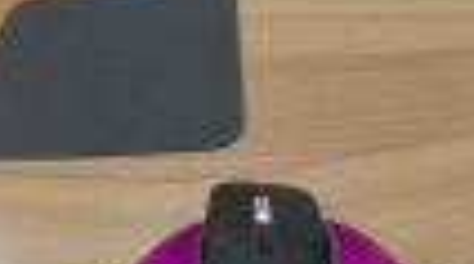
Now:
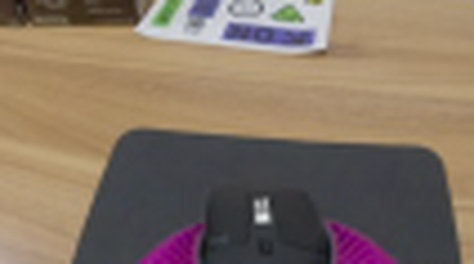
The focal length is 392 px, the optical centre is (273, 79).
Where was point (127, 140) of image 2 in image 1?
[17, 10]
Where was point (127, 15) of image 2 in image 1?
out of view
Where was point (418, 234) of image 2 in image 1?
[203, 15]
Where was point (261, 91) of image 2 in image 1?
out of view
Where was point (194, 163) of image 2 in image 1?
[54, 7]
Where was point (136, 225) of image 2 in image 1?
[12, 48]
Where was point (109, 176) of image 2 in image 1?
[1, 29]
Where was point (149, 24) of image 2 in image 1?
out of view
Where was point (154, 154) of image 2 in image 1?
[30, 9]
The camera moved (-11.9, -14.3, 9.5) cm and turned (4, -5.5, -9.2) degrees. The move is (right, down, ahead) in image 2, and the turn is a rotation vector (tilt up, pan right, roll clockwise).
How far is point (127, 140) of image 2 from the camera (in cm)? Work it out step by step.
Same point in image 1: (17, 10)
Lens distortion: too large to triangulate
Estimated depth ≈ 29.4 cm
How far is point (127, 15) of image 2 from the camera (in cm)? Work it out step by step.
Same point in image 1: out of view, so can't triangulate
Estimated depth ≈ 40.1 cm
